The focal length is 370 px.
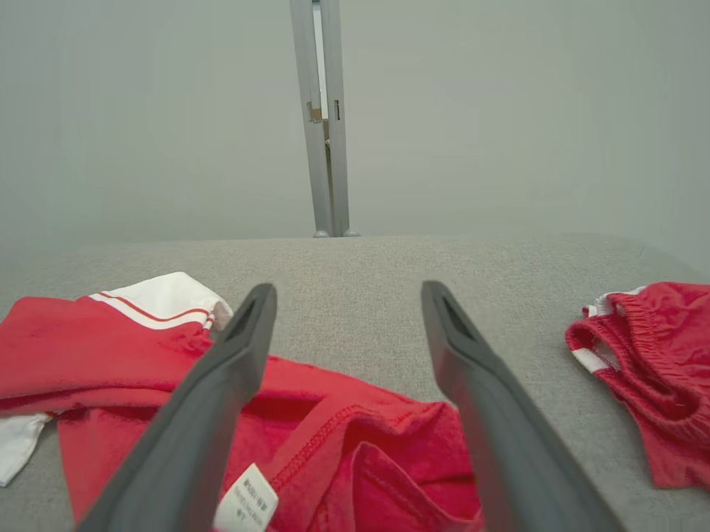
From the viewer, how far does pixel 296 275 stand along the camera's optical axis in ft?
1.290

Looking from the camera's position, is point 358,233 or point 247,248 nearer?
point 247,248

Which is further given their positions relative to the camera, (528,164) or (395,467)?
(528,164)

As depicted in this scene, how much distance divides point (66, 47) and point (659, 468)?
3.143ft

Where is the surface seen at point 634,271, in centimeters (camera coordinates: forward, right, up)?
(40.0, 29.8, -0.6)

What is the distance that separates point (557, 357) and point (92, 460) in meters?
0.319

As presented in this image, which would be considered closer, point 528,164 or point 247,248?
point 247,248

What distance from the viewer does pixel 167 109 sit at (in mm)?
674

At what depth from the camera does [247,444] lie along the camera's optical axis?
0.203 m

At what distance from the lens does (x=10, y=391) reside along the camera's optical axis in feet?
0.724

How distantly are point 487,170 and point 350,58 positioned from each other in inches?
12.95

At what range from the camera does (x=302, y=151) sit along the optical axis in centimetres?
71.2

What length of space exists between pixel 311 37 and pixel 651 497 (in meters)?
0.704

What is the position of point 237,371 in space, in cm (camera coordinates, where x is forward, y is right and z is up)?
(7.9, -2.6, -2.3)

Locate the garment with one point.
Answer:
[86,347]

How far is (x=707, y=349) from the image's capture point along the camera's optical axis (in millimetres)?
232

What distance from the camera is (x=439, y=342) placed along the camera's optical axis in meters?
0.089

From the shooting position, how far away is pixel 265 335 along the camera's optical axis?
0.308 feet
